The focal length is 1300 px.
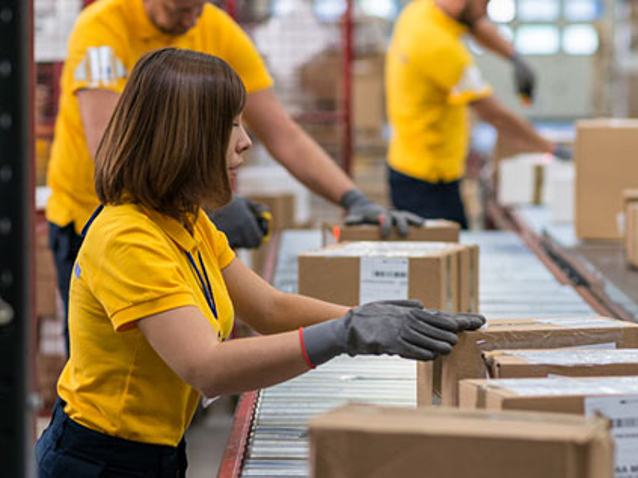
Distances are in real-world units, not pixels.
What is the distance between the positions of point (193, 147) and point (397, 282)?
3.16 feet

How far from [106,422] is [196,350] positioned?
336 mm

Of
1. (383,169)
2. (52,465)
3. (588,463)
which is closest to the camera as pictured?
(588,463)

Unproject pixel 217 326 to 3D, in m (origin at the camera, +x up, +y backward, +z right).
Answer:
(-0.17, -2.49, -0.19)

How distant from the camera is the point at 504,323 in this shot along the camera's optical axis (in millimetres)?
2520

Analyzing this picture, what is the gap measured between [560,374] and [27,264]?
3.27ft

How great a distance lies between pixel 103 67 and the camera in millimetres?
3764

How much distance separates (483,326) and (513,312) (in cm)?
141

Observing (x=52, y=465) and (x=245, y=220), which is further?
(x=245, y=220)

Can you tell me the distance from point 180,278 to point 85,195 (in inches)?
67.3

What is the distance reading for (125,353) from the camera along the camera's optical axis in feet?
7.86

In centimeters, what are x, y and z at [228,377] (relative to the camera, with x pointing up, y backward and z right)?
(-24, -222, -16)

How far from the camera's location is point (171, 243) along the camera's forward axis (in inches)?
95.0

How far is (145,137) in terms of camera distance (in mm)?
2397

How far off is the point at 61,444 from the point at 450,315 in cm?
79

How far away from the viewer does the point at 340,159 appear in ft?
27.5

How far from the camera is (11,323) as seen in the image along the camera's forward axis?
159cm

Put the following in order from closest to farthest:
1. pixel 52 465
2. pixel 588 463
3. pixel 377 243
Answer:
pixel 588 463
pixel 52 465
pixel 377 243

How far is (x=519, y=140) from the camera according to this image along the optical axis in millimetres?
6377

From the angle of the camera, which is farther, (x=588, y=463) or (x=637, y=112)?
(x=637, y=112)

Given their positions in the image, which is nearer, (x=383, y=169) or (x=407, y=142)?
(x=407, y=142)

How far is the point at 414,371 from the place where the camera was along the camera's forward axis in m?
3.08

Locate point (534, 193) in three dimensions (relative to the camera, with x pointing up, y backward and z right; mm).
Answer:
(240, -6994, 1142)
